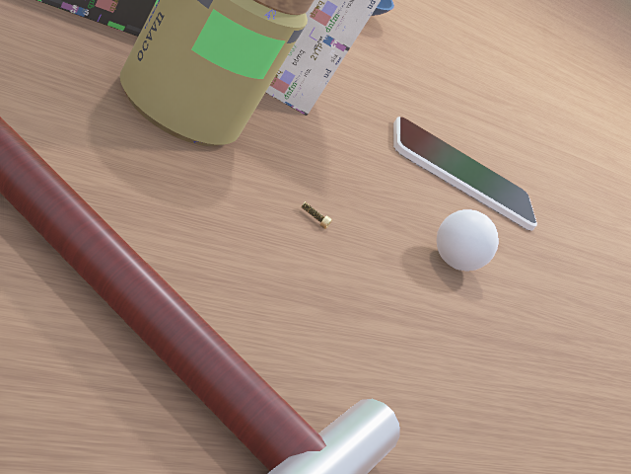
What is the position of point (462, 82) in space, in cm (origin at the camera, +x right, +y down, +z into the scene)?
(17.1, -17.9, 104.1)

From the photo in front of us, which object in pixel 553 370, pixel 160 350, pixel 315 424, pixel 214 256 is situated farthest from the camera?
pixel 553 370

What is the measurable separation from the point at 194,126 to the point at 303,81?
0.525ft

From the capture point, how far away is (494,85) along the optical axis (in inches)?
43.79

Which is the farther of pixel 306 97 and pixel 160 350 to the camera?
pixel 306 97

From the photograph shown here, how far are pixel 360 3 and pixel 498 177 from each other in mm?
239

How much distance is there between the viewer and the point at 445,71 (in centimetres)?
103.6

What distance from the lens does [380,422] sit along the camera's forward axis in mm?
400

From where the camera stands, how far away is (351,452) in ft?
1.225

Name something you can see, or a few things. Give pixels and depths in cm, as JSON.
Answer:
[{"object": "phone", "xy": [463, 173], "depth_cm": 77.3}]

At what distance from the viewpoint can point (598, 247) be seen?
0.844 meters

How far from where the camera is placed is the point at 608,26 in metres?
2.219

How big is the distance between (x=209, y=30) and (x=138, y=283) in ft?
0.630

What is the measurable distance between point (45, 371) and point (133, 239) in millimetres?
113

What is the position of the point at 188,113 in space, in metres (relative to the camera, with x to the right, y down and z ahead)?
(-0.077, -0.075, 0.545)

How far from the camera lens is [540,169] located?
36.97 inches

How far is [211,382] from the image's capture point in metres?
0.374

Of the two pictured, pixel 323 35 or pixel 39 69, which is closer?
pixel 39 69
